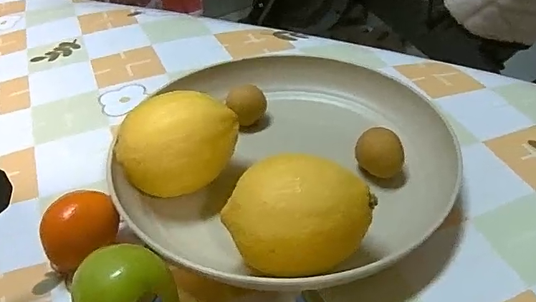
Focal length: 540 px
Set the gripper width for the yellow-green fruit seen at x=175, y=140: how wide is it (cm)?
5.8 centimeters.
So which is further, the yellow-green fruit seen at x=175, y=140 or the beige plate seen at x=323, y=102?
The beige plate.
